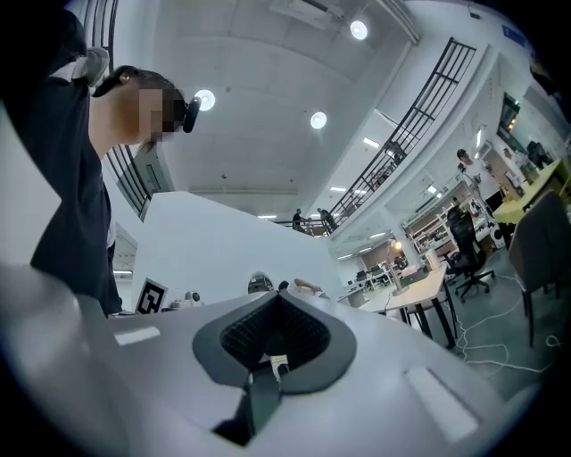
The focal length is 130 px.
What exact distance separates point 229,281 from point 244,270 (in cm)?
30.3

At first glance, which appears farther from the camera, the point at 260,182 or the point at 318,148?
the point at 260,182

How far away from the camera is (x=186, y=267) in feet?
6.178

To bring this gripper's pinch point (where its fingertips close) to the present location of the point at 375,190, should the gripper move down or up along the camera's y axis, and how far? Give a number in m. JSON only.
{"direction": "up", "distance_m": 1.042}

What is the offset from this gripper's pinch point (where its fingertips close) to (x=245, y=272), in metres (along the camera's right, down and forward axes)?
(-0.616, 0.786, 2.104)

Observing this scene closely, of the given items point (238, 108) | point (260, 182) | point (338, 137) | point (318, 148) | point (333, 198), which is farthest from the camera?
point (333, 198)

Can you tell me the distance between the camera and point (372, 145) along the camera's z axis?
4953mm

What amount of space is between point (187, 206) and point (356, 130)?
5489 mm

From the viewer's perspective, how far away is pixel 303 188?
22.829 feet

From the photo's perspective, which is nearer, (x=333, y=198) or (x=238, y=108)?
(x=238, y=108)

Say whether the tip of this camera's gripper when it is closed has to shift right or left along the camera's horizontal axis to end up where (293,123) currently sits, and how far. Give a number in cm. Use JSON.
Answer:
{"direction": "right", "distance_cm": 40.8}

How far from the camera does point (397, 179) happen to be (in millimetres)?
2712

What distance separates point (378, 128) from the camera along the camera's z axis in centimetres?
420.4

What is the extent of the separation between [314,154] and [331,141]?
100.2cm

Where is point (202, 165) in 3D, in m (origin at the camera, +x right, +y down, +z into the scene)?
(-3.167, -2.353, 4.717)

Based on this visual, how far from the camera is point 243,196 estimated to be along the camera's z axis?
21.617 ft

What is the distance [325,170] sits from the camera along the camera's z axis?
541.1 centimetres

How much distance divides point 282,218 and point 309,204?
2316 millimetres

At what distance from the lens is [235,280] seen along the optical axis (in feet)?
6.813

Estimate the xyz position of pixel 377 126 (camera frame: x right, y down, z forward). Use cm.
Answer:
(392.8, -400.9, 409.4)

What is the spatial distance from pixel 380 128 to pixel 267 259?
6.643 m

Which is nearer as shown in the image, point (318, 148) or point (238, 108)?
point (238, 108)

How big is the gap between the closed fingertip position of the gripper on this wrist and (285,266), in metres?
2.552

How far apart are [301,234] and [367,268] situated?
24.087 feet

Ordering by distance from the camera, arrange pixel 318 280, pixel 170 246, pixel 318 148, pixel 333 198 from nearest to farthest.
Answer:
pixel 170 246 → pixel 318 280 → pixel 318 148 → pixel 333 198

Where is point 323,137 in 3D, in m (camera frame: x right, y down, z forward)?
(1.671, -3.472, 4.760)

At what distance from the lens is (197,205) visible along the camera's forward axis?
2.594m
